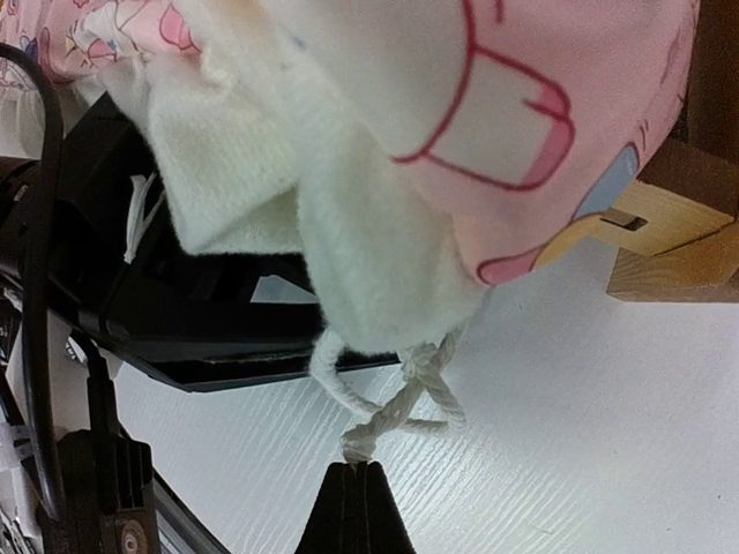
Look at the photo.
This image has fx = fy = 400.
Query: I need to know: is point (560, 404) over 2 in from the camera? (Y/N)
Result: Y
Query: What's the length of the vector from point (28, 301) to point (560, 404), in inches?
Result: about 6.6 in
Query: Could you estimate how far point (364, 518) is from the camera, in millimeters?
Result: about 69 mm
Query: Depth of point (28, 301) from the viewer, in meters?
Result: about 0.052 m
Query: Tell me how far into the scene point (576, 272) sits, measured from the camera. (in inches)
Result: about 5.5 in
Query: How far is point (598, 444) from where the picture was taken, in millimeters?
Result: about 131 mm
